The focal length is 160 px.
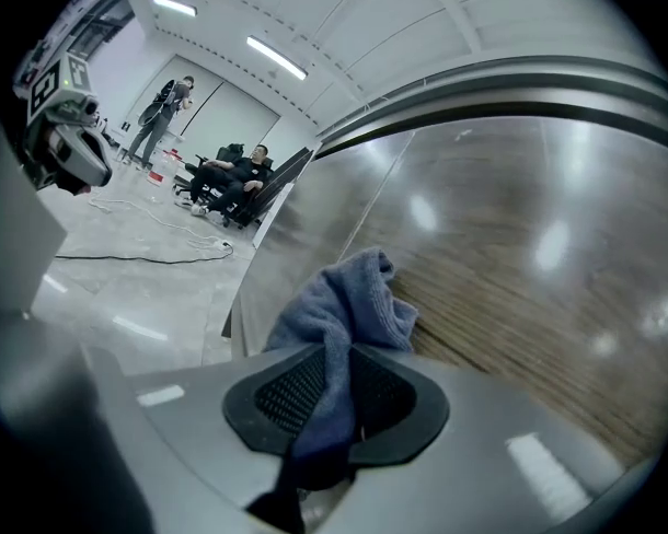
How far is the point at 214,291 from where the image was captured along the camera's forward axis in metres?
0.69

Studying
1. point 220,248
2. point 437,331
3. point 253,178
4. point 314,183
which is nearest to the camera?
point 437,331

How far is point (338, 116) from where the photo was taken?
241.1cm

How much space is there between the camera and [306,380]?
0.268ft

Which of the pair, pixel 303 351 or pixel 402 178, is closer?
pixel 303 351

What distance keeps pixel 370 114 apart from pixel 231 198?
1825 millimetres

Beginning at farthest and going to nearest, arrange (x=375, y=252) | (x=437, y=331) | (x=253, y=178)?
(x=253, y=178)
(x=375, y=252)
(x=437, y=331)

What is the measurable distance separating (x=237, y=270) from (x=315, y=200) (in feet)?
3.17

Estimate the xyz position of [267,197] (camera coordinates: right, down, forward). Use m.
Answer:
(-1.033, -1.073, 2.342)

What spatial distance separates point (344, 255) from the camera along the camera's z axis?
0.556ft

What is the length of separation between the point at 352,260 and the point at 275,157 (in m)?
3.90

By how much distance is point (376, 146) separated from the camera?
21.2 cm

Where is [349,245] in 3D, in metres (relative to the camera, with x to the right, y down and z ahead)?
(0.016, -0.022, 0.169)

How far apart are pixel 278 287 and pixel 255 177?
2185mm

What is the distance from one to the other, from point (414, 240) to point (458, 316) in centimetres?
6.3

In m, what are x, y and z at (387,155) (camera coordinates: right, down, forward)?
(0.067, -0.143, 0.181)

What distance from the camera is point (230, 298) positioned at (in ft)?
2.38

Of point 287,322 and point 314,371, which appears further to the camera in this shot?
point 287,322

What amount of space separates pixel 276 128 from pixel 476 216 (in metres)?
4.19

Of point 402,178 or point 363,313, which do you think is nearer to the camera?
point 363,313

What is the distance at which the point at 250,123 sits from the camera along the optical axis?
8.371ft

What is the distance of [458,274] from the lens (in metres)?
0.08

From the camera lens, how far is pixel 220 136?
2407 mm
